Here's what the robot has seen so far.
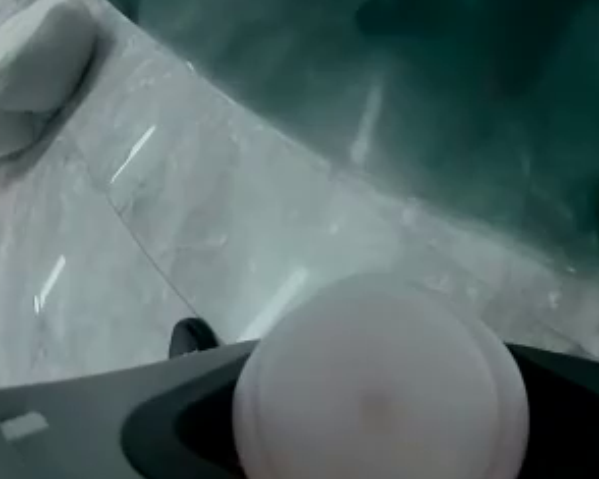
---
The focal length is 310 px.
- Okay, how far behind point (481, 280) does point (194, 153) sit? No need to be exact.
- 248 millimetres.
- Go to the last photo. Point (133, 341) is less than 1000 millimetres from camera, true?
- Yes.
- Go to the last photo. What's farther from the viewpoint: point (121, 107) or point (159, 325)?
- Point (121, 107).
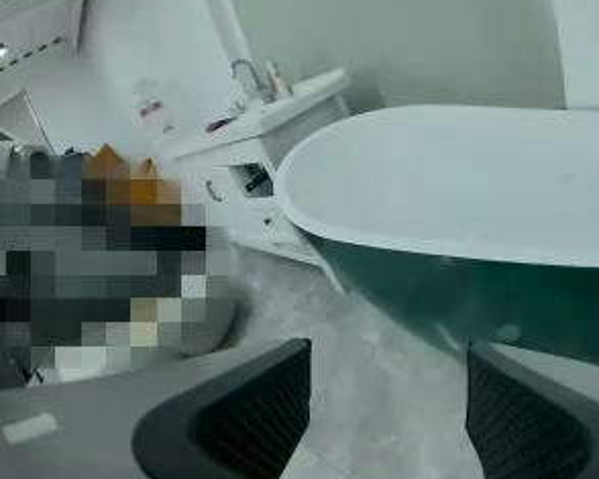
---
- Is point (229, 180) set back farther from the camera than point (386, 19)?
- Yes.
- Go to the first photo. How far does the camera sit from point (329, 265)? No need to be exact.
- 593 millimetres.
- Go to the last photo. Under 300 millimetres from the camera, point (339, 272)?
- No.
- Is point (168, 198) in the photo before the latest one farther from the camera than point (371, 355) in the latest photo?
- No.
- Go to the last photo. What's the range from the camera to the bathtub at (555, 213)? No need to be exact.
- 705 millimetres.
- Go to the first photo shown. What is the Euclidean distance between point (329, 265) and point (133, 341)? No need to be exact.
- 499 millimetres.
